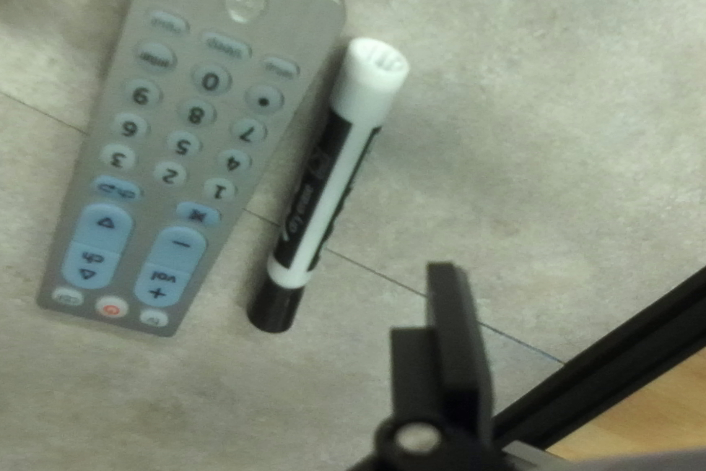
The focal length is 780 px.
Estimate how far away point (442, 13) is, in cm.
22.3
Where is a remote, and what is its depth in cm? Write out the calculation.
Location: (231, 24)
Endpoints: (96, 107), (266, 162)
Apparent size = √((266 - 96)² + (162 - 107)²) = 179 px
Physical size ≈ 4.7 cm
Depth = focal length × physical size / apparent size = 780 × 4.7 / 179 = 20.5 cm
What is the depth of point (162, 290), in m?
0.264
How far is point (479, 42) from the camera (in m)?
0.231
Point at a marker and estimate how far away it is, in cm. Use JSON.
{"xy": [371, 76], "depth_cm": 21.6}
